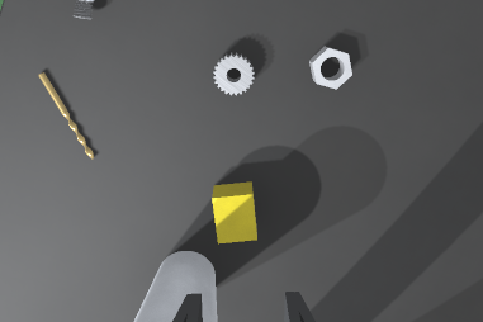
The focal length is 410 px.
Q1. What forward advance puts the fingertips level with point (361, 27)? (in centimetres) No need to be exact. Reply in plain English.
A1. Counting only the direction the gripper points, point (361, 27) is ahead of the jaw tips by 18 centimetres.

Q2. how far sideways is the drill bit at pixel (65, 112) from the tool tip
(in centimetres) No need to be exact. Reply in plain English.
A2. In the left-right direction, the drill bit at pixel (65, 112) is displaced from the claw by 13 centimetres to the left.

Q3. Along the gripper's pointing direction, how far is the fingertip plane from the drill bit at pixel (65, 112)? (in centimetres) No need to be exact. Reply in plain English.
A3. The remaining forward travel before the fingers are even with the drill bit at pixel (65, 112) is 18 centimetres.

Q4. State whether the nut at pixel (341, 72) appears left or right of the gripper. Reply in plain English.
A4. In this image, the nut at pixel (341, 72) sits on the gripper's right.

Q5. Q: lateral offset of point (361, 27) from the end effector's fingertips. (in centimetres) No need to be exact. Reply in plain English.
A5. For the fingers to line up with point (361, 27), the hand should shift 9 centimetres to the right.

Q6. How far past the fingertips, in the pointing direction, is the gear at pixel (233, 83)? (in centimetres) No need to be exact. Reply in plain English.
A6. To be level with the gear at pixel (233, 83), the gripper must still advance 17 centimetres.

